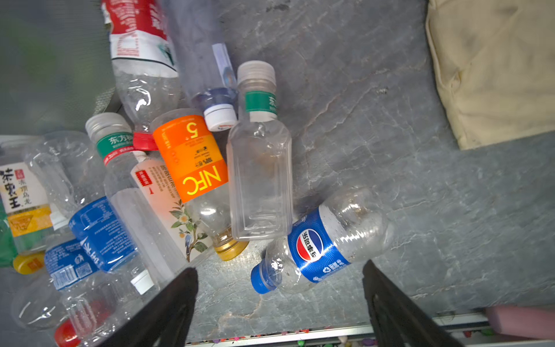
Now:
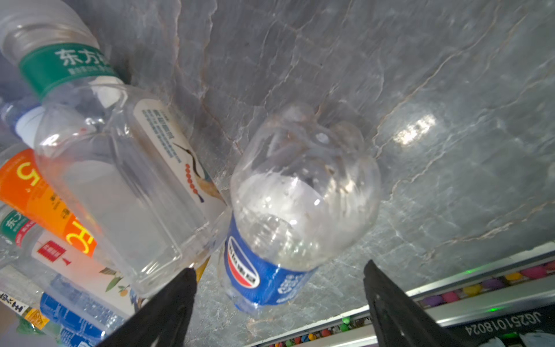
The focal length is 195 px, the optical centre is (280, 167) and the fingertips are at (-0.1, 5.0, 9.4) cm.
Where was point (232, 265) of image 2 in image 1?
[302, 244]
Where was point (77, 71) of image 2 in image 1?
[271, 109]
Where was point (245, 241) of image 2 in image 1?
[326, 231]
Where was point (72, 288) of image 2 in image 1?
[147, 213]
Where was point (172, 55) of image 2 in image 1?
[306, 123]
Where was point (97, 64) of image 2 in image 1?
[275, 107]
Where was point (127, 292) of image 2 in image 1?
[184, 236]
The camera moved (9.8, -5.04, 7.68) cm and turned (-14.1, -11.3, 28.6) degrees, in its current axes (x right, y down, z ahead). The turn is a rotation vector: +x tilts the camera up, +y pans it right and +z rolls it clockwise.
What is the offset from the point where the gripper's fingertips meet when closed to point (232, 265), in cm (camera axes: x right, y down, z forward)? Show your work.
Match in image 1: (302, 244)
Lens distortion: small
With the camera's turn undone = (302, 244) rotated by (14.1, 11.3, -28.6) degrees = (362, 168)
Disparity in x = 362 - 232 = 130 px
Pixels from centre = 362 - 280 = 82 px
Depth = (focal length * move right - pixels from centre * move ahead) / disparity = (195 * 9.8 - 82 * 7.68) / 130 = (1911 - 629.76) / 130 = 1281.24 / 130 = 9.9 cm
Right of the camera ~ -2.4 cm
Down from the camera ~ 4.6 cm
From the fingertips = (right, down, depth) - fingertips = (-2.4, 4.6, 9.9) - (-0.1, 5.0, 9.4) = (-2.3, -0.4, 0.5) cm
Between the fingers? maybe
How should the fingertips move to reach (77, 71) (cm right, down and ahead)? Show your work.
Match in image 1: (271, 109)
Lens distortion: small
With the camera's turn undone = (271, 109) rotated by (14.1, 11.3, -28.6) degrees = (267, 57)
Disparity in x = 267 - 77 = 190 px
Pixels from centre = 267 - 280 = -13 px
Depth = (focal length * move right - pixels from centre * move ahead) / disparity = (195 * 9.8 - (-13) * 7.68) / 190 = (1911 - (-99.84)) / 190 = 2010.84 / 190 = 10.6 cm
Right of the camera ~ -11.1 cm
Down from the camera ~ -4.9 cm
From the fingertips = (right, down, depth) - fingertips = (-11.1, -4.9, 10.6) - (-0.1, 5.0, 9.4) = (-11.0, -9.9, 1.2) cm
Between the fingers? no
